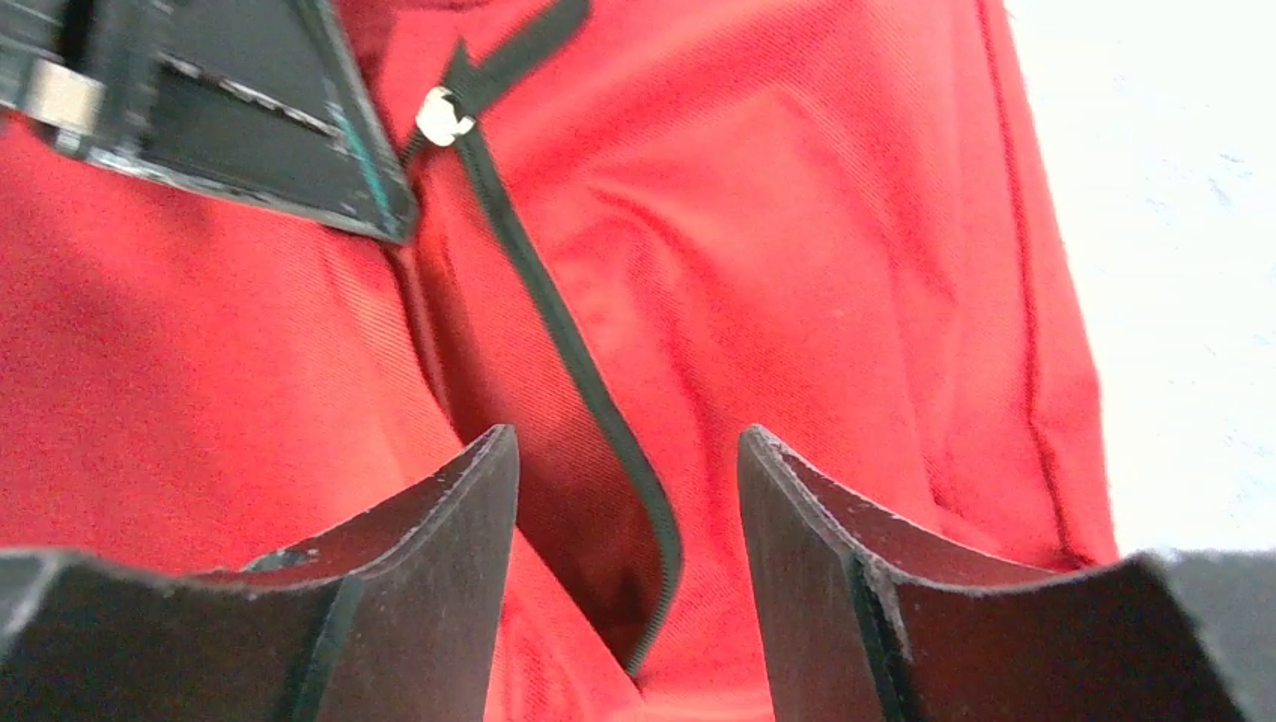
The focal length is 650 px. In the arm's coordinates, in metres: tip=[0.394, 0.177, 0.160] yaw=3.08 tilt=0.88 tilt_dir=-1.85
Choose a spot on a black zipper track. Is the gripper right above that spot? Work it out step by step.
Black zipper track: at (578, 361)
Going straight down, the gripper lands at: (584, 411)
Error right in the picture ≈ -0.002 m
Error up in the picture ≈ 0.016 m
Picture right, in the arm's axes = (cos(yaw), sin(yaw)) = (cos(3.08), sin(3.08)) = (-0.998, 0.062)
Picture up, in the arm's axes = (-sin(yaw), cos(yaw)) = (-0.062, -0.998)
Move = error right × picture right + error up × picture up = -0.002 × (-0.998, 0.062) + 0.016 × (-0.062, -0.998) = (0.001, -0.016) m
New position = tip + move = (0.394, 0.177) + (0.001, -0.016) = (0.395, 0.161) m
Distance to move = √(0.001² + (-0.016)²) = 0.016 m
Lined up (within 0.02 m)? 0.016 < 0.02, so yes
